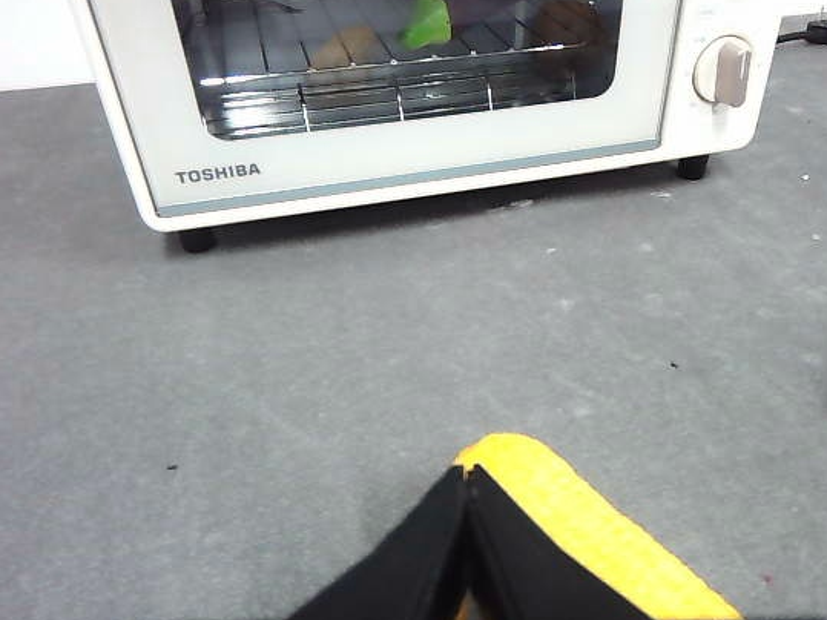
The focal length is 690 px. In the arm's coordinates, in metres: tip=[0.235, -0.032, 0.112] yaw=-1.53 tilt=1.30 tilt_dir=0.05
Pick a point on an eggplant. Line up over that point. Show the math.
Eggplant: pixel (425, 22)
Spot straight below the gripper: below the picture
Gap right in the picture ≈ -0.021 m
Gap up in the picture ≈ 0.298 m
Picture right, in the arm's axes = (cos(yaw), sin(yaw)) = (cos(-1.53), sin(-1.53)) = (0.041, -0.999)
Picture up, in the arm's axes = (-sin(yaw), cos(yaw)) = (0.999, 0.041)
Move = gap right × picture right + gap up × picture up = -0.021 × (0.041, -0.999) + 0.298 × (0.999, 0.041) = (0.297, 0.033) m
Goal = tip + move = (0.235, -0.032) + (0.297, 0.033) = (0.532, 0.001) m
Length of the move = √(0.297² + 0.033²) = 0.299 m
Lined up to begin with (within 0.02 m)? 0.299 ≥ 0.02, so no
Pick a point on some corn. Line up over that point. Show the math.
Corn: pixel (593, 530)
Spot straight below the gripper: below the picture
Gap right in the picture ≈ 0.031 m
Gap up in the picture ≈ 0.038 m
Picture right, in the arm's axes = (cos(yaw), sin(yaw)) = (cos(-1.53), sin(-1.53)) = (0.041, -0.999)
Picture up, in the arm's axes = (-sin(yaw), cos(yaw)) = (0.999, 0.041)
Move = gap right × picture right + gap up × picture up = 0.031 × (0.041, -0.999) + 0.038 × (0.999, 0.041) = (0.039, -0.029) m
Goal = tip + move = (0.235, -0.032) + (0.039, -0.029) = (0.274, -0.061) m
Length of the move = √(0.039² + (-0.029)²) = 0.049 m
Lined up to begin with (within 0.02 m)? 0.049 ≥ 0.02, so no
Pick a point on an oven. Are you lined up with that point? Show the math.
Oven: pixel (422, 138)
Spot straight below the gripper: below the picture
Gap right in the picture ≈ -0.026 m
Gap up in the picture ≈ 0.294 m
Picture right, in the arm's axes = (cos(yaw), sin(yaw)) = (cos(-1.53), sin(-1.53)) = (0.041, -0.999)
Picture up, in the arm's axes = (-sin(yaw), cos(yaw)) = (0.999, 0.041)
Move = gap right × picture right + gap up × picture up = -0.026 × (0.041, -0.999) + 0.294 × (0.999, 0.041) = (0.293, 0.038) m
Goal = tip + move = (0.235, -0.032) + (0.293, 0.038) = (0.528, 0.006) m
Length of the move = √(0.293² + 0.038²) = 0.295 m
Lined up (within 0.02 m)? 0.295 ≥ 0.02, so no
